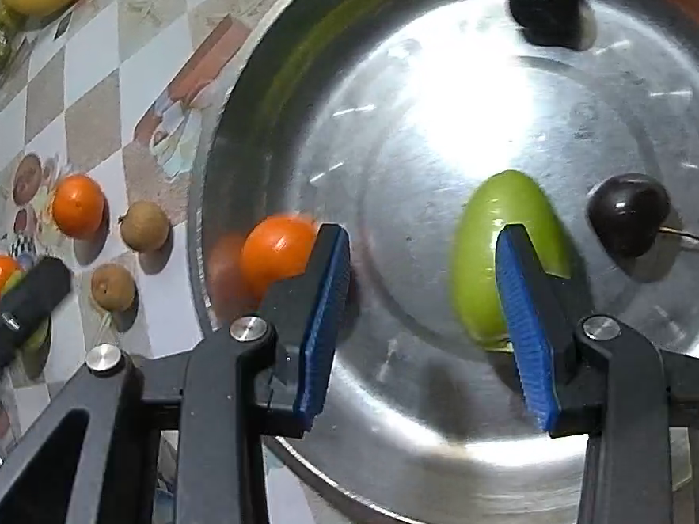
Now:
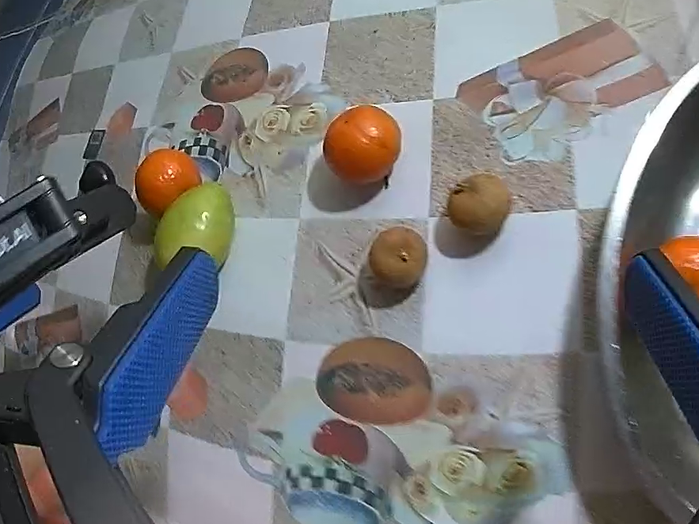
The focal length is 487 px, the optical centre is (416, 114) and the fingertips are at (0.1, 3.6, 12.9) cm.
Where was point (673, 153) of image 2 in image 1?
[247, 128]
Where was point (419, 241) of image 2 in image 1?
[120, 272]
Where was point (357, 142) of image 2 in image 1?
[63, 209]
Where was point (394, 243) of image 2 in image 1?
[96, 280]
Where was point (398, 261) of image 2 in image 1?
[102, 294]
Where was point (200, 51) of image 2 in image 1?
[8, 168]
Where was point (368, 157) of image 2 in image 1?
[73, 218]
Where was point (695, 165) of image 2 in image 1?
[293, 127]
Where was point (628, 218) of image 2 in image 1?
[203, 210]
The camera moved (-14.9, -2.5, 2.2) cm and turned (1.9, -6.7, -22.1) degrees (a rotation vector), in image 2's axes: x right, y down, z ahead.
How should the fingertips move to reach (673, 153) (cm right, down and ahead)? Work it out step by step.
Same point in image 1: (247, 128)
Lens distortion: too large to triangulate
Depth by eye ≈ 17.7 cm
Right of the camera ≈ 10.4 cm
Down from the camera ≈ 1.6 cm
Offset = (right, down, depth) − fingertips = (10.4, 1.6, 17.7) − (0.1, 3.6, 12.9) = (10.3, -2.0, 4.8) cm
Would the fingertips close on that exact spot? no
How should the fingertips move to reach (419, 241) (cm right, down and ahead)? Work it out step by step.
Same point in image 1: (120, 272)
Lens distortion: too large to triangulate
Depth by eye ≈ 19.6 cm
Right of the camera ≈ 0.1 cm
Down from the camera ≈ 5.3 cm
Offset = (right, down, depth) − fingertips = (0.1, 5.3, 19.6) − (0.1, 3.6, 12.9) = (0.0, 1.7, 6.7) cm
Would the fingertips close on that exact spot? no
